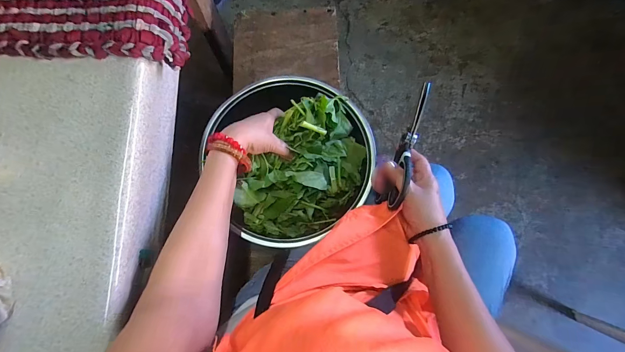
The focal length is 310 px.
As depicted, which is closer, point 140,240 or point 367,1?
point 140,240

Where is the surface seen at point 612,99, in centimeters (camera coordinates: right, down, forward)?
(105.5, -27.0, 111.8)

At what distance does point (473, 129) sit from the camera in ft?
3.47

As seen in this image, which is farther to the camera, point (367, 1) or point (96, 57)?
point (367, 1)

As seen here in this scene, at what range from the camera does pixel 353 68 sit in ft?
3.69

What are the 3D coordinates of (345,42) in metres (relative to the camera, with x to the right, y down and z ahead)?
(0.121, -0.503, 1.144)

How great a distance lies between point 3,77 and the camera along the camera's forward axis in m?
0.35

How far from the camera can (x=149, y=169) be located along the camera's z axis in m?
0.37

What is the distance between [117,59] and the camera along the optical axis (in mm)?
359

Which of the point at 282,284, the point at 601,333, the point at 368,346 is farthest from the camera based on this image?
the point at 601,333

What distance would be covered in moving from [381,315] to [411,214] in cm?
15.6

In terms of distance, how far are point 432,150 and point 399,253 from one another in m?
0.67

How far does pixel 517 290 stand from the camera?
972 mm

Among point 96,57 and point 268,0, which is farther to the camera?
point 268,0

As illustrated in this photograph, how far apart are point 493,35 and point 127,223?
4.314 feet

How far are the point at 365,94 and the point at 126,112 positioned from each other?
88.2 cm

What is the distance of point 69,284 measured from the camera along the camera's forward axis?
0.31 m

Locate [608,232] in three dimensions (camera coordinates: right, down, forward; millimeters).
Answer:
(899, 170, 978)

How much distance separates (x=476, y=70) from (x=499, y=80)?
9.6 cm

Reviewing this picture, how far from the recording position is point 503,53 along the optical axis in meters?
1.11

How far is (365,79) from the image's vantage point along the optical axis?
43.74 inches

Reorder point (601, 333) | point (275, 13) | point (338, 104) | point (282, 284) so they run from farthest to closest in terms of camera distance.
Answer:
1. point (601, 333)
2. point (275, 13)
3. point (338, 104)
4. point (282, 284)

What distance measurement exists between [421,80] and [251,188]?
0.86 m
